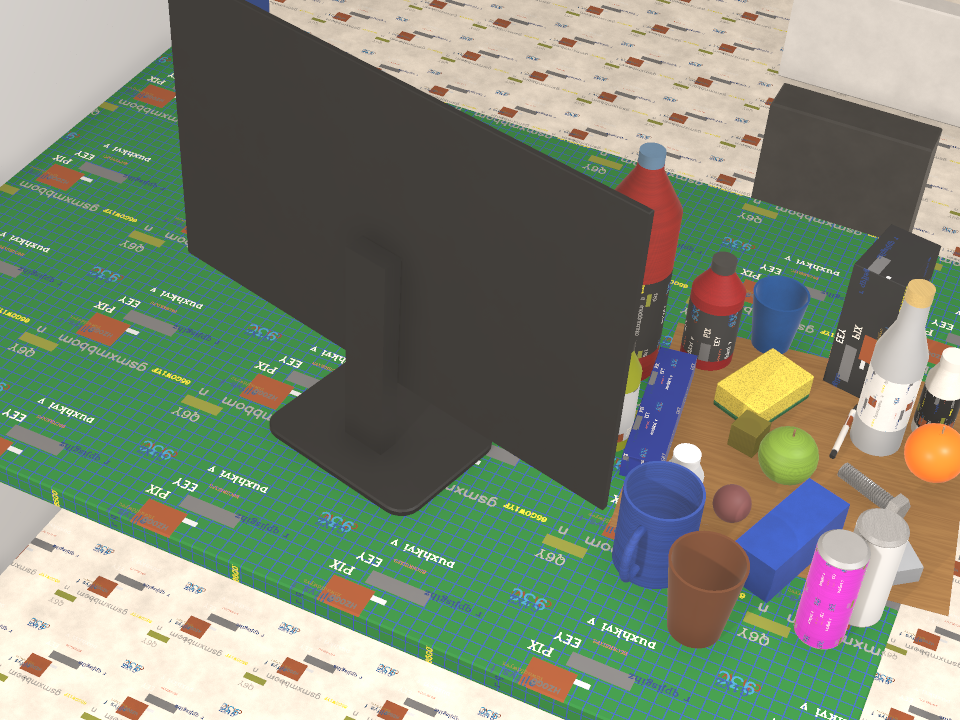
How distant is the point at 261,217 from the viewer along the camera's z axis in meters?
1.80

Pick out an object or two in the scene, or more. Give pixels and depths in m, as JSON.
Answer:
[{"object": "can", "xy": [831, 588], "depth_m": 1.612}]

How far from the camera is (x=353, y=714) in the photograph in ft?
7.75

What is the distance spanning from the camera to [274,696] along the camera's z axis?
237.9cm

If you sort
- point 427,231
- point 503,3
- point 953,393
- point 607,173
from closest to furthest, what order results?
1. point 427,231
2. point 953,393
3. point 607,173
4. point 503,3

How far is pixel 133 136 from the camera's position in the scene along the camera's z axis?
228.6cm

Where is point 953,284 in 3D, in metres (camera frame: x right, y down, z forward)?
(0.625, -0.100, 2.143)

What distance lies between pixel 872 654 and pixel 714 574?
183 mm

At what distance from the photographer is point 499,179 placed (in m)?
1.51

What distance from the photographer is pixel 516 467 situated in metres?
1.85

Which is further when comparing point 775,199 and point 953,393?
point 775,199

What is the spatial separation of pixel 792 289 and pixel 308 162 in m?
0.66

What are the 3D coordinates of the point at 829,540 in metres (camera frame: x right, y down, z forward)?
(0.347, 0.179, 1.612)

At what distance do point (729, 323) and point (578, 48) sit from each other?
1948 millimetres

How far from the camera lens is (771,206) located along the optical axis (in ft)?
7.38

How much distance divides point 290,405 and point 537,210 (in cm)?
51.0

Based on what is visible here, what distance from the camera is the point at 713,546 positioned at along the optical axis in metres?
1.66

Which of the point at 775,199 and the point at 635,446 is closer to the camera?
the point at 635,446
